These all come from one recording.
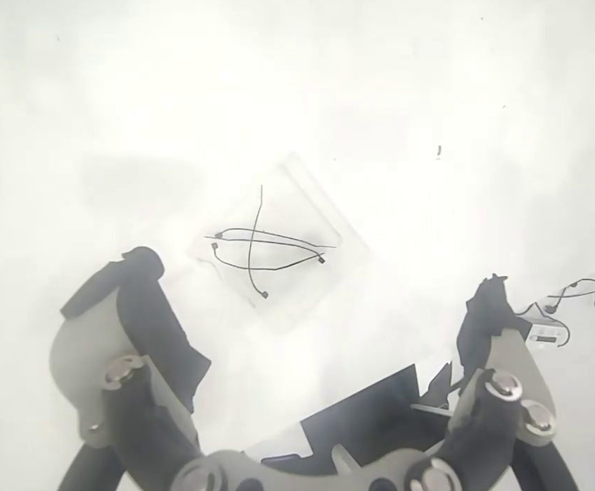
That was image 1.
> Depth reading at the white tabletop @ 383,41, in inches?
Roughly 9.5 inches from the viewpoint.
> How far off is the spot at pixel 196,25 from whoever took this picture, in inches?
The camera is 8.3 inches from the spot at pixel 196,25.
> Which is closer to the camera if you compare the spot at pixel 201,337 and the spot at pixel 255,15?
The spot at pixel 255,15 is in front.
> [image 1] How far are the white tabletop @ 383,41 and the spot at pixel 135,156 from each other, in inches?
Just about 7.7 inches.
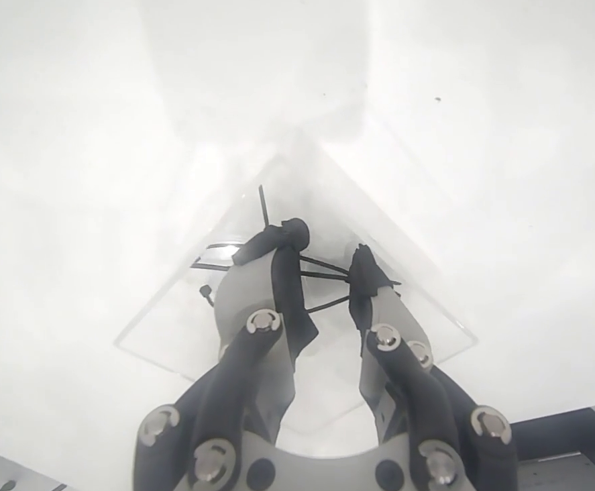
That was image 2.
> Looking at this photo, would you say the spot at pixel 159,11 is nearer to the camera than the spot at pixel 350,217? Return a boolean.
true
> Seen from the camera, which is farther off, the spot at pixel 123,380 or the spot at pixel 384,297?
The spot at pixel 123,380 is the farther one.
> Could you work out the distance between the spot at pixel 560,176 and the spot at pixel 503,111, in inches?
Straight line: 1.4 inches.
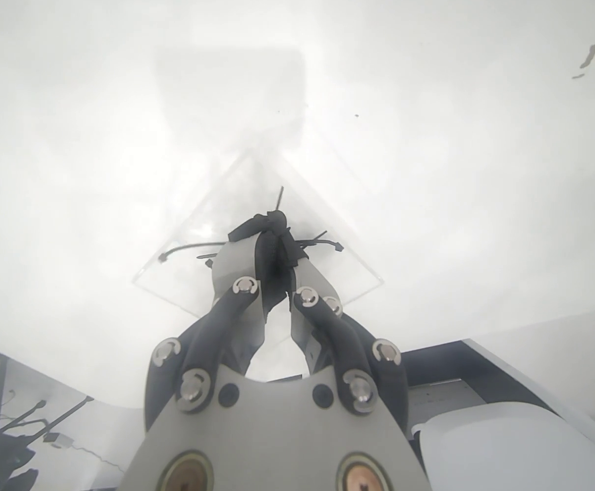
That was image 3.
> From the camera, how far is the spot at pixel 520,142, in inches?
Maybe 4.8 inches.
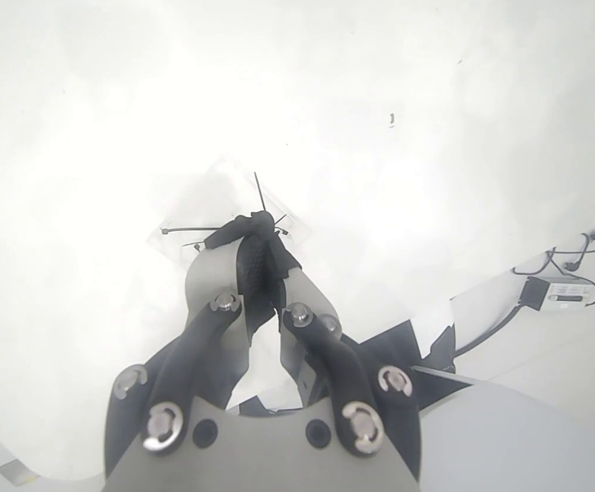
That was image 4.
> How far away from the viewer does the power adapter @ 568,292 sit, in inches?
Roughly 49.8 inches.
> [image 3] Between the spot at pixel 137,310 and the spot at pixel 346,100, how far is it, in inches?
I'd say 8.4 inches.
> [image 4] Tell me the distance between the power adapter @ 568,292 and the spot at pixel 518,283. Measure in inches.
I get 6.9 inches.
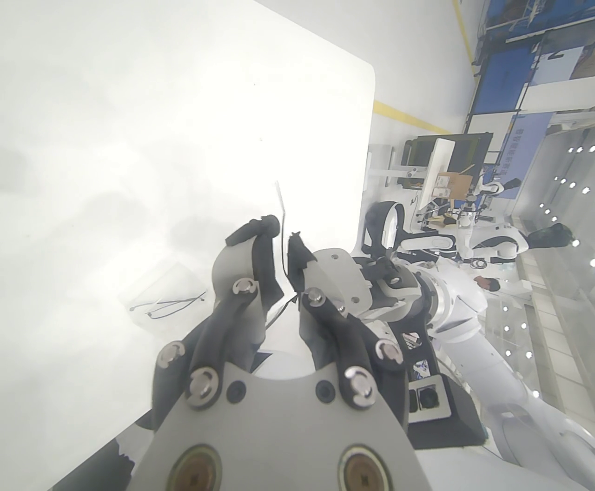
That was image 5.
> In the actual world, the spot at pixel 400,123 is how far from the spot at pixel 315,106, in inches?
I'd say 106.0 inches.
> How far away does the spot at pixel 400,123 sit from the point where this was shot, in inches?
I'd estimate 98.7 inches.
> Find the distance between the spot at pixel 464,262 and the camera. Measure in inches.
It's roughly 81.3 inches from the lens.
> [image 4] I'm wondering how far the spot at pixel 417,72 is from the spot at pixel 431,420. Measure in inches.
My estimate is 13.6 inches.
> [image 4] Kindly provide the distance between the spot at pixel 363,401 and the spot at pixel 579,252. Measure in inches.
I'd say 68.1 inches.
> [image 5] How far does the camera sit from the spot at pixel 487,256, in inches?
It's 73.7 inches away.
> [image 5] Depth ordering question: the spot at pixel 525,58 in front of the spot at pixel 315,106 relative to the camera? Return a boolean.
false
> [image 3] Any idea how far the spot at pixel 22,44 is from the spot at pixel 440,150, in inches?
~7.9 inches
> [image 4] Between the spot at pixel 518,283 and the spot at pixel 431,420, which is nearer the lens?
Looks like the spot at pixel 431,420.
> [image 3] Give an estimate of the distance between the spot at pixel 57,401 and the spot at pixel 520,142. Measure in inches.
My estimate is 120.1 inches.
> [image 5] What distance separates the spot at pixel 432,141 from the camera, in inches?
I'd say 101.8 inches.
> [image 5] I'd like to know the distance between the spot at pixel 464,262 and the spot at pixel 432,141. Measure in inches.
That's roughly 60.8 inches.
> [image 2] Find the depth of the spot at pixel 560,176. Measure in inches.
Around 4.1 inches.
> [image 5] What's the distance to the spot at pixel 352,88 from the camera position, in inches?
That's 21.3 inches.
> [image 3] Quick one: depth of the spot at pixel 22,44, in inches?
3.2 inches from the camera.
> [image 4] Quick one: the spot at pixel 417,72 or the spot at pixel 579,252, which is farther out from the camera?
the spot at pixel 579,252
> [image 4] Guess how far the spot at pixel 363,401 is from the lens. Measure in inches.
Looks like 2.6 inches.
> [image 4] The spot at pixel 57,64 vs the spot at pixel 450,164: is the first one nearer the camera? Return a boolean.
true
